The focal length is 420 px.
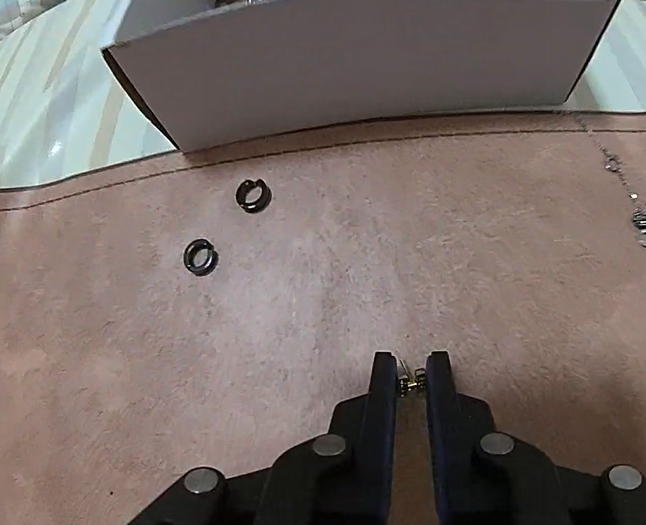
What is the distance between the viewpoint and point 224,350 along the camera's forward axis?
148 millimetres

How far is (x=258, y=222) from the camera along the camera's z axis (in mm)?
162

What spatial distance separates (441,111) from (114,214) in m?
0.154

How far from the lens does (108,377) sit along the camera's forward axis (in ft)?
0.500

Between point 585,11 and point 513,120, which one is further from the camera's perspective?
point 513,120

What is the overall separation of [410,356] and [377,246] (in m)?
0.042

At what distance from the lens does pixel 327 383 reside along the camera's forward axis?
13.9 cm

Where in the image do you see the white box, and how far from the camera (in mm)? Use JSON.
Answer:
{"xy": [363, 59], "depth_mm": 133}

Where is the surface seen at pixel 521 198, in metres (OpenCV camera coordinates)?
(0.077, -0.025, 0.148)

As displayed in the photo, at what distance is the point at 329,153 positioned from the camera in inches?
6.55

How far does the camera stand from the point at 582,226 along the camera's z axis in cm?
14.0

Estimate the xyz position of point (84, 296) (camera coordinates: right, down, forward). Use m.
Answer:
(-0.109, 0.015, 0.165)

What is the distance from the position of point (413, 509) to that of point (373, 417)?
57mm

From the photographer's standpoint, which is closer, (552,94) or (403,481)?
(403,481)

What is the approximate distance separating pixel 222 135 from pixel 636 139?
18.9 cm

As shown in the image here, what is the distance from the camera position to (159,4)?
141 millimetres

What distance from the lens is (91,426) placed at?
147 mm
